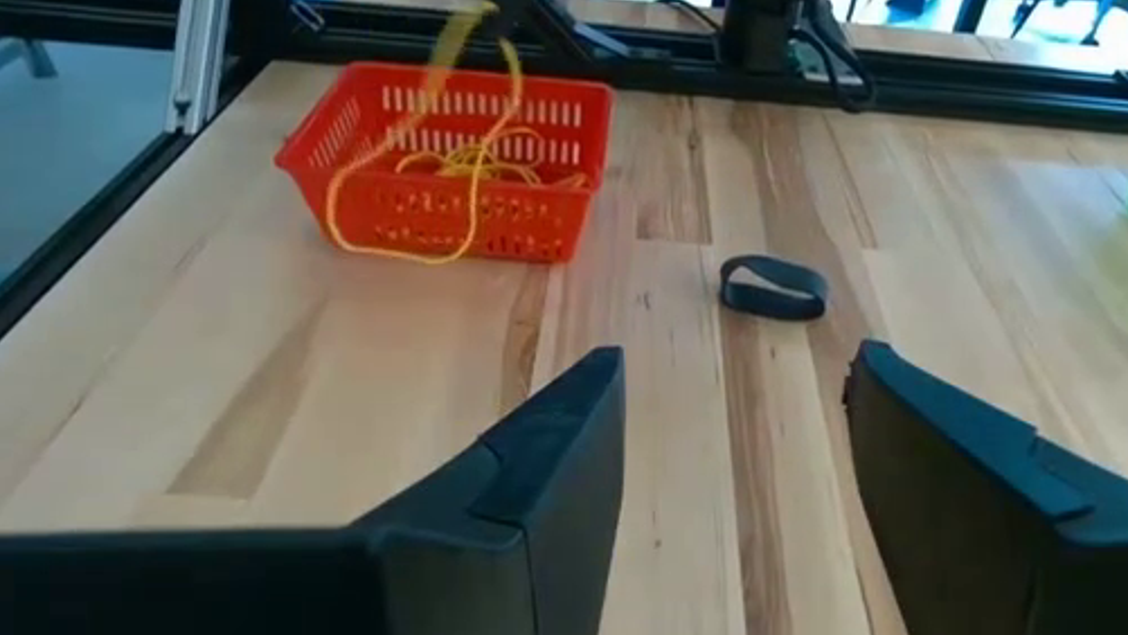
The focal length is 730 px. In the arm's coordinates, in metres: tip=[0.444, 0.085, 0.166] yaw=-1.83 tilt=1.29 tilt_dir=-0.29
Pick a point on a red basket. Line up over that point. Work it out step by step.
Red basket: at (404, 212)
Going straight down, the gripper lands: below the picture
Gap right in the picture: about -0.133 m
Gap up in the picture: about 0.225 m
Picture right, in the arm's axes = (cos(yaw), sin(yaw)) = (cos(-1.83), sin(-1.83)) = (-0.256, -0.967)
Picture up, in the arm's axes = (-sin(yaw), cos(yaw)) = (0.967, -0.256)
Move = gap right * picture right + gap up * picture up = -0.133 * (-0.256, -0.967) + 0.225 * (0.967, -0.256) = (0.252, 0.071) m
Goal = tip + move = (0.444, 0.085) + (0.252, 0.071) = (0.696, 0.156) m
Distance to move = sqrt(0.252^2 + 0.071^2) = 0.262 m
Lined up before moving (within 0.02 m)? 0.262 >= 0.02, so no
